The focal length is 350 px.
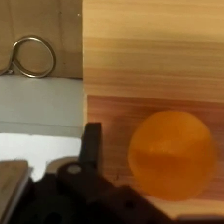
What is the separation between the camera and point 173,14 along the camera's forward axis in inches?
7.31

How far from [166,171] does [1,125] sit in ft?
0.346

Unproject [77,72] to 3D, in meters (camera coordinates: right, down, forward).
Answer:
(-0.028, -0.033, 0.300)

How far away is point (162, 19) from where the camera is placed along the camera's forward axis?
188mm

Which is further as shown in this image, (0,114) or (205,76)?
(0,114)

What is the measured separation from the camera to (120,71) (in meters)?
0.202

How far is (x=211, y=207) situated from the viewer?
0.751 ft

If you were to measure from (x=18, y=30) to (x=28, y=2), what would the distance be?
0.080 ft

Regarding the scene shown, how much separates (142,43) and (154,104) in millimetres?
38

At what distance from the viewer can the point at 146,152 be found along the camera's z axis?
7.65 inches

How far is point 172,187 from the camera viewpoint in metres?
0.196

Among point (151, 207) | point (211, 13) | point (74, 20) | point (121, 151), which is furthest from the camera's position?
point (74, 20)

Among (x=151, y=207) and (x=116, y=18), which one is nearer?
(x=151, y=207)

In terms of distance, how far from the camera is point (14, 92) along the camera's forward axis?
27.4 cm

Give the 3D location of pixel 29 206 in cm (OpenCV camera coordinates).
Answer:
(-2.5, 2.9, 11.0)

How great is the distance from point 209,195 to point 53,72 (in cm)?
16.1

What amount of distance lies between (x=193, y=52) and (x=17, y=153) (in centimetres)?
12.0

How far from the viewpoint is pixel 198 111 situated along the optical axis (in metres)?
0.204

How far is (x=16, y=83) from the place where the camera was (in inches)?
11.52

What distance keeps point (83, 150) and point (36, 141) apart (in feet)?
0.289

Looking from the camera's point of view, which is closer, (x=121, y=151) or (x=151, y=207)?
(x=151, y=207)

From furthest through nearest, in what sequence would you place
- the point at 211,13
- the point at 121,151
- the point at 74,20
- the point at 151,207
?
the point at 74,20 → the point at 121,151 → the point at 211,13 → the point at 151,207

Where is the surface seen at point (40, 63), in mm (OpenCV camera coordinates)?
(-60, -40, 299)
